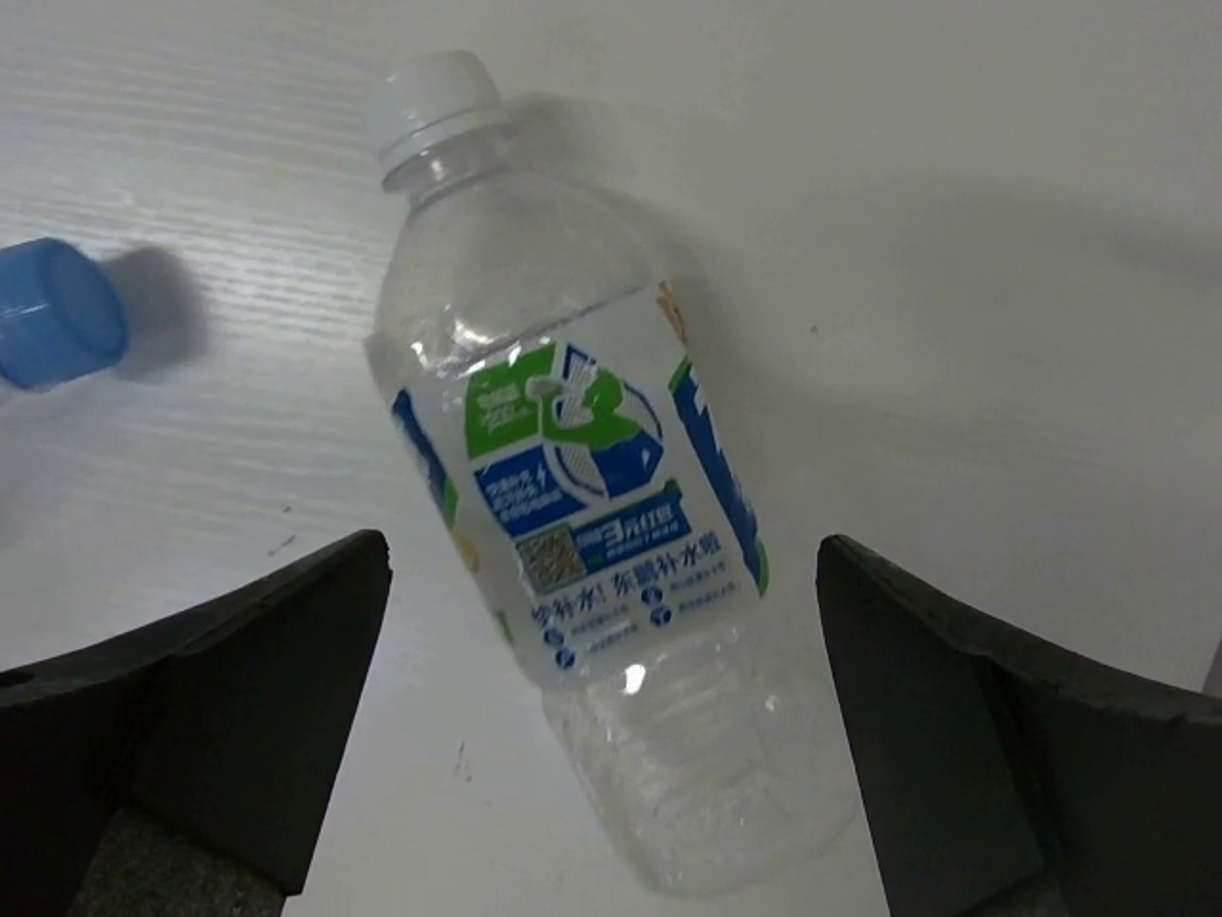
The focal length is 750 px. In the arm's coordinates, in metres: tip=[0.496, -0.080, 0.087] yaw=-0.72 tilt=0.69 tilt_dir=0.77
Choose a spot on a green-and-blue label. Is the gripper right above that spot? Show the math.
Green-and-blue label: pixel (573, 499)
Where the gripper would land: (598, 548)
Gap right in the picture ≈ -0.005 m
Gap up in the picture ≈ 0.010 m
Picture right, in the arm's axes = (cos(yaw), sin(yaw)) = (cos(-0.72), sin(-0.72)) = (0.752, -0.659)
Picture up, in the arm's axes = (-sin(yaw), cos(yaw)) = (0.659, 0.752)
Move = gap right · picture right + gap up · picture up = -0.005 · (0.752, -0.659) + 0.010 · (0.659, 0.752) = (0.003, 0.011) m
Goal = tip + move = (0.496, -0.080) + (0.003, 0.011) = (0.499, -0.069) m
Distance to move = √(0.003² + 0.011²) = 0.011 m
Lined up (within 0.02 m)? 0.011 < 0.02, so yes
